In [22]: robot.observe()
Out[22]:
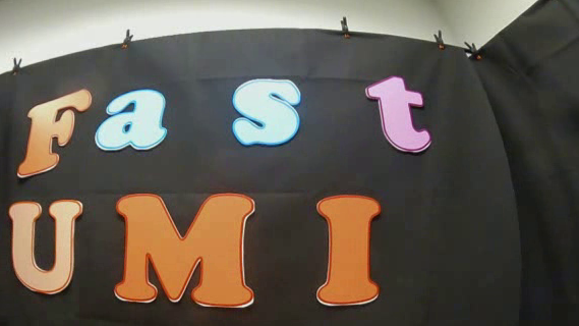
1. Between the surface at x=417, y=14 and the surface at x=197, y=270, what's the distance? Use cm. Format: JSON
{"value_cm": 153.1}
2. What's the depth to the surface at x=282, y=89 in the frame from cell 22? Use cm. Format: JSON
{"value_cm": 99.0}
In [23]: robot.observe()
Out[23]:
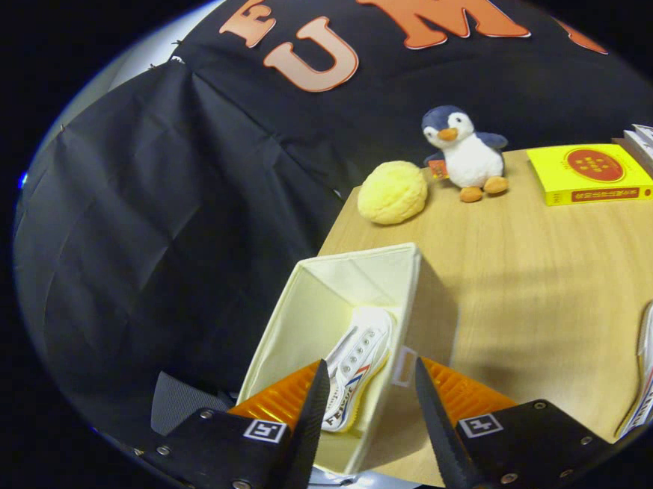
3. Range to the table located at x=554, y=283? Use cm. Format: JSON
{"value_cm": 22.2}
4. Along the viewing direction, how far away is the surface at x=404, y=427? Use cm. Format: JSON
{"value_cm": 14.8}
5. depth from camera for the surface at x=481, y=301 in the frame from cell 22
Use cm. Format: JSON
{"value_cm": 73.8}
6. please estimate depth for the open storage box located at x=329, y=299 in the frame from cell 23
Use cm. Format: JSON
{"value_cm": 36.0}
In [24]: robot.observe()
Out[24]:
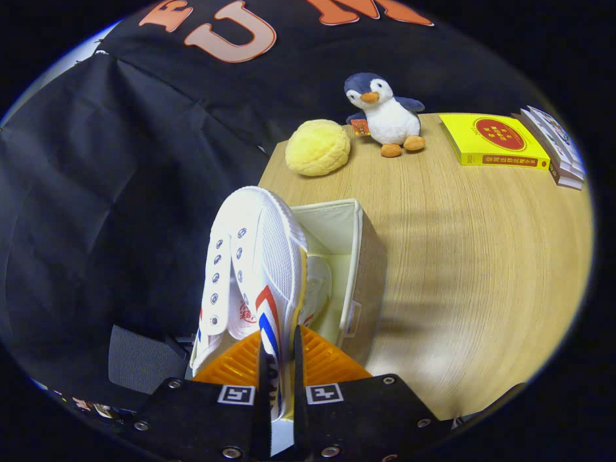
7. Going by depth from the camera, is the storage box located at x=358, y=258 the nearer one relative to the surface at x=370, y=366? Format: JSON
{"value": true}
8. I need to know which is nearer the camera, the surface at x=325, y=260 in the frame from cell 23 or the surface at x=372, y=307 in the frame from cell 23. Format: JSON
{"value": "surface at x=325, y=260 in the frame from cell 23"}
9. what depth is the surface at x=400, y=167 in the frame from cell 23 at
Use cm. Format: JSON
{"value_cm": 49.3}
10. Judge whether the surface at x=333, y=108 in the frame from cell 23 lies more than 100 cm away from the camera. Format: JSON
{"value": false}
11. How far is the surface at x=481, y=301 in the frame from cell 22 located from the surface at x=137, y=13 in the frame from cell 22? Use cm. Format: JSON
{"value_cm": 178.5}
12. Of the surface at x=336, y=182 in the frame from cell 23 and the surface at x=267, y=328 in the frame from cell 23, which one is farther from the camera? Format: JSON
{"value": "surface at x=336, y=182 in the frame from cell 23"}
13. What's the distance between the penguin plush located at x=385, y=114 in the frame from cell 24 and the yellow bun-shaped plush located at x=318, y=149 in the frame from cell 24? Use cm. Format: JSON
{"value_cm": 17.9}
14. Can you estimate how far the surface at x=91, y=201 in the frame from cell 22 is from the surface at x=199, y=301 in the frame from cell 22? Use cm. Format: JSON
{"value_cm": 45.7}
